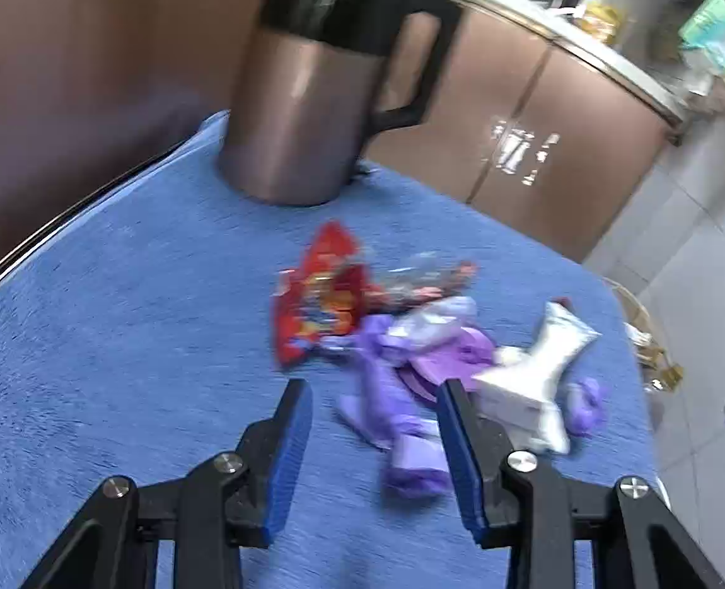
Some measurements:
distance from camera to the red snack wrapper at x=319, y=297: 0.240 metres
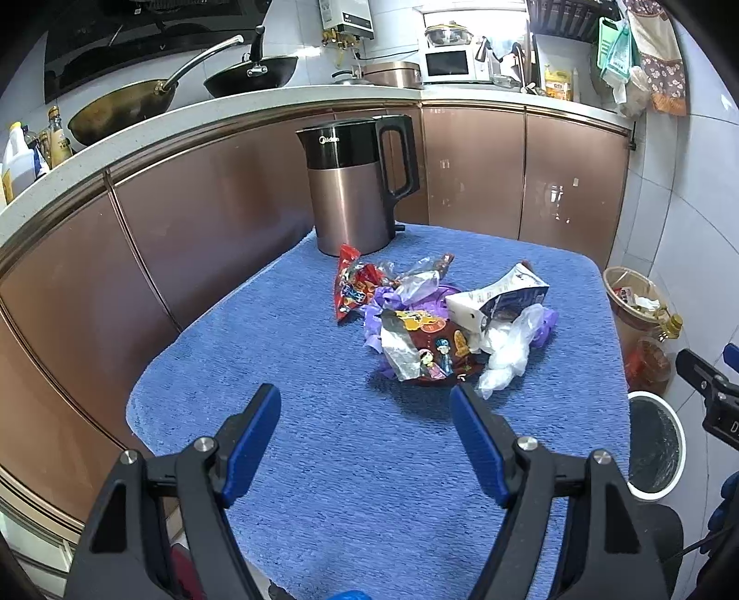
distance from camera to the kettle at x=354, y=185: 0.435 metres
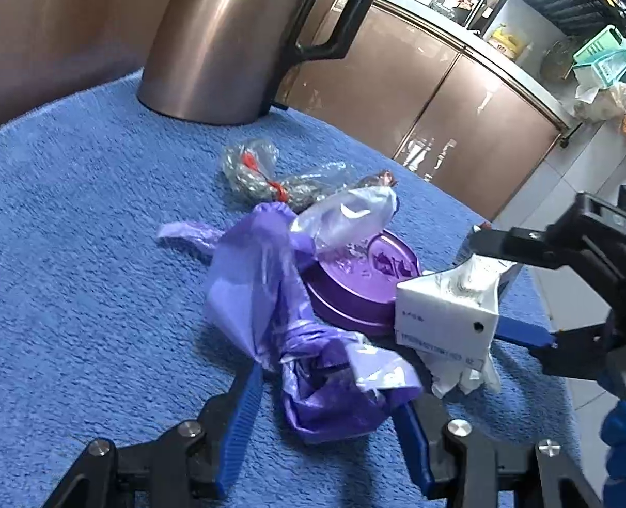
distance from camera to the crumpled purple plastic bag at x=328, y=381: 0.108 metres
